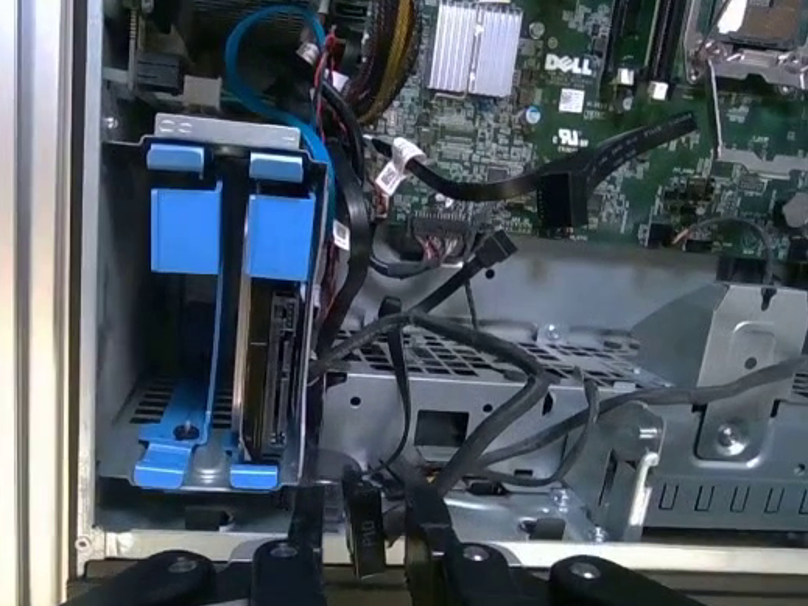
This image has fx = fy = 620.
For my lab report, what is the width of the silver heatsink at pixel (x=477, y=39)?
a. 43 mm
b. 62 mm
a
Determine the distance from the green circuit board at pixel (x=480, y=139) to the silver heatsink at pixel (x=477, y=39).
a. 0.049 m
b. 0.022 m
a
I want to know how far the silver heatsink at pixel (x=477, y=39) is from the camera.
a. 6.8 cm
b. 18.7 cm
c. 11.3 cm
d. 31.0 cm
d
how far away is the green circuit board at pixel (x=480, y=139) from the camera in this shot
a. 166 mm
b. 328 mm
b
